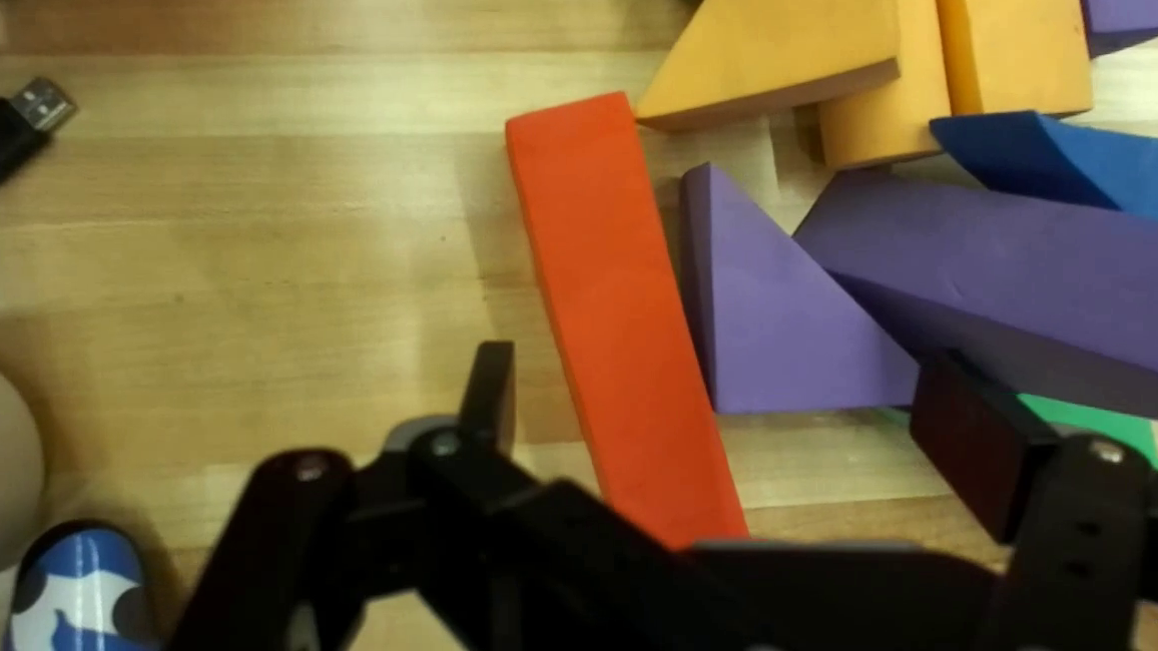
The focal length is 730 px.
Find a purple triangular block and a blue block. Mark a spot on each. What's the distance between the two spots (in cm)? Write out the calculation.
Purple triangular block: pixel (791, 320), depth ≈ 21.7 cm
Blue block: pixel (1133, 165), depth ≈ 19.9 cm
Gap in the image plane ≈ 9.7 cm
Depth gap = 21.7 - 19.9 = 1.8 cm
Straight-line distance = sqrt(gap in the image plane^2 + depth gap^2) = sqrt(9.7^2 + 1.8^2) = 9.9 cm
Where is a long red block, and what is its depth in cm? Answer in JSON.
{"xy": [621, 320], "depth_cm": 21.2}
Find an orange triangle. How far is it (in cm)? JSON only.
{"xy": [791, 19], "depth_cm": 19.4}
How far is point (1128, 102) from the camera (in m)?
0.269
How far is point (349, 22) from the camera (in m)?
0.241
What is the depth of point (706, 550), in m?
0.097
